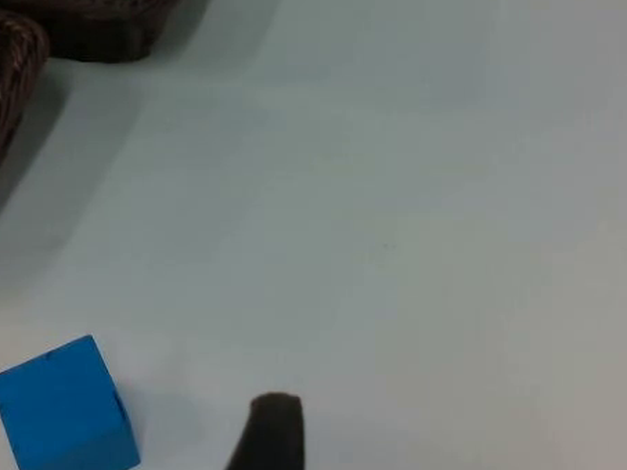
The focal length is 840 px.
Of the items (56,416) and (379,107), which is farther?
(379,107)

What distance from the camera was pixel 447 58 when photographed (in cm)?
59.8

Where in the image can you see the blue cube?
(64, 436)

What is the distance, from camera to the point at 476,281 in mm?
477

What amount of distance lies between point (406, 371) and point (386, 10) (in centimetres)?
30.6

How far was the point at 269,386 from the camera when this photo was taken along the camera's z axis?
43.2 centimetres

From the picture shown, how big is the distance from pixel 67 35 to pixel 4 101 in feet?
0.359

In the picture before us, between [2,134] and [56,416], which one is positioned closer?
[56,416]

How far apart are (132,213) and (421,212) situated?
0.569 feet

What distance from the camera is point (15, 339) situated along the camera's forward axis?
44.4 centimetres

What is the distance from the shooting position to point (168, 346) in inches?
17.49

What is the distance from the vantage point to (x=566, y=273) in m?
0.484

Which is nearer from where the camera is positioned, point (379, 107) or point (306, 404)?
point (306, 404)

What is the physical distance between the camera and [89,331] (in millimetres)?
449

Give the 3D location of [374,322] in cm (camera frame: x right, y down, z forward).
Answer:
(3.3, 4.7, 45.8)

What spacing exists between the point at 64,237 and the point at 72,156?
6.6 centimetres

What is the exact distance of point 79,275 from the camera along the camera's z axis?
0.471 m

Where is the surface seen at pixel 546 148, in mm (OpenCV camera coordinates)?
(147, -55, 545)
